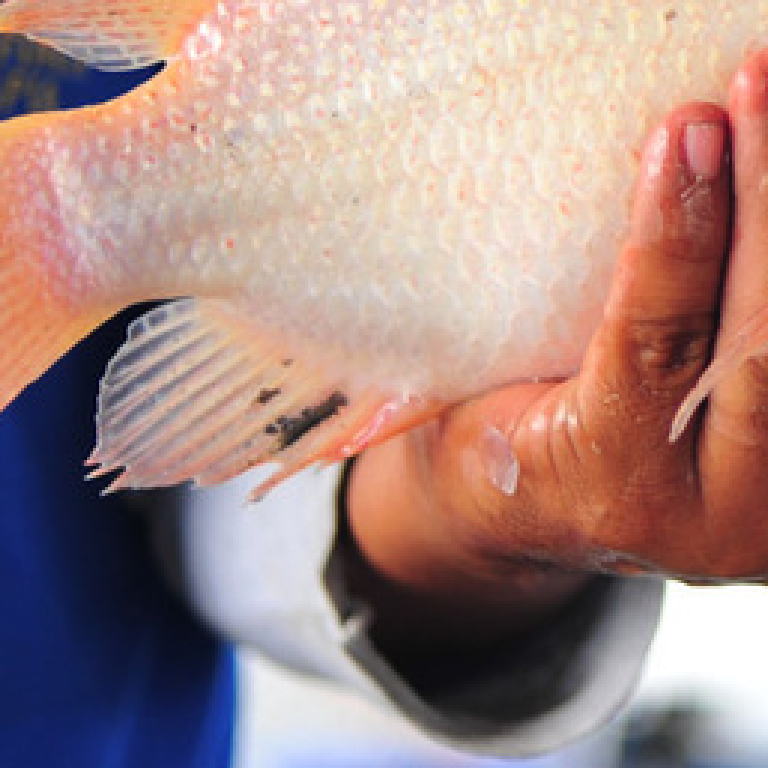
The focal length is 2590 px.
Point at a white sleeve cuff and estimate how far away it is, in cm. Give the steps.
Pixel: (333, 640)
Edge pixels: (177, 545), (626, 700)
Size in the image = sqrt((626 - 177)^2 + (700 - 545)^2) = 475 px
Physical size ≈ 9.5 cm
Depth = focal length * physical size / size in the image = 2590 * 9.5 / 475 = 51.8 cm
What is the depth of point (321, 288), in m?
0.41
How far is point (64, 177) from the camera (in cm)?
41.3
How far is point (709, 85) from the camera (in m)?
0.39
